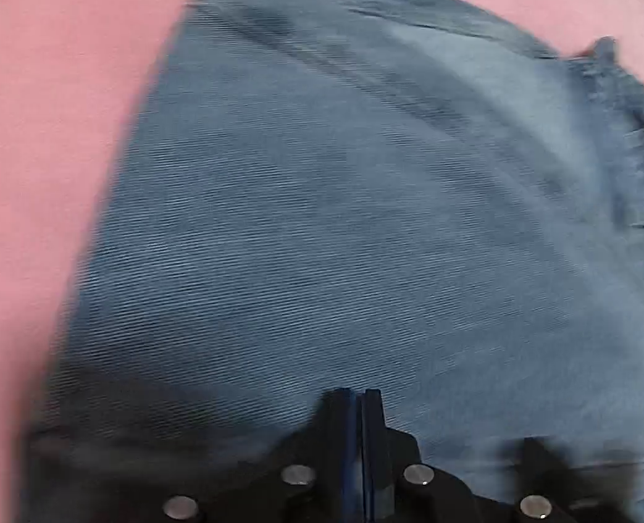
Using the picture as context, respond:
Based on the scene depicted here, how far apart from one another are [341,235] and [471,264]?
60mm

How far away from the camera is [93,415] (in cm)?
10.6

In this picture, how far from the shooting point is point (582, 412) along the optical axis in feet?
0.48

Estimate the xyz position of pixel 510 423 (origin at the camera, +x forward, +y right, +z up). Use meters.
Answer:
(0.147, 0.086, -0.073)

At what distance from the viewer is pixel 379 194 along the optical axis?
151 mm

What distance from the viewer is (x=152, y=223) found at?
12.3cm

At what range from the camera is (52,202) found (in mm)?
116

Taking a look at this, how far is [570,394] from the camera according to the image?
151 mm

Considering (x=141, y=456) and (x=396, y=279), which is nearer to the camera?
(x=141, y=456)

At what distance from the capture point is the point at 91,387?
0.11 metres

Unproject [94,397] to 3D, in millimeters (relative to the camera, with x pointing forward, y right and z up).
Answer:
(108, -80, -43)

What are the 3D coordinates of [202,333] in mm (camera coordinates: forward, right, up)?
(123, -41, -23)

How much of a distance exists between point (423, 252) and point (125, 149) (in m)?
0.13

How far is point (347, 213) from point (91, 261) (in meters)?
0.10

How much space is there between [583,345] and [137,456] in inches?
8.15

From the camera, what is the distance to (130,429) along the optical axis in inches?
4.28

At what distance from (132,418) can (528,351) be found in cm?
16.9

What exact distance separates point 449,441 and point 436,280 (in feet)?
0.23

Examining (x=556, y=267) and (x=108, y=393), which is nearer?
(x=108, y=393)

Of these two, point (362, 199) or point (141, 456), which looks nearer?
point (141, 456)

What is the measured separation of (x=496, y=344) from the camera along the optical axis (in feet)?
0.50
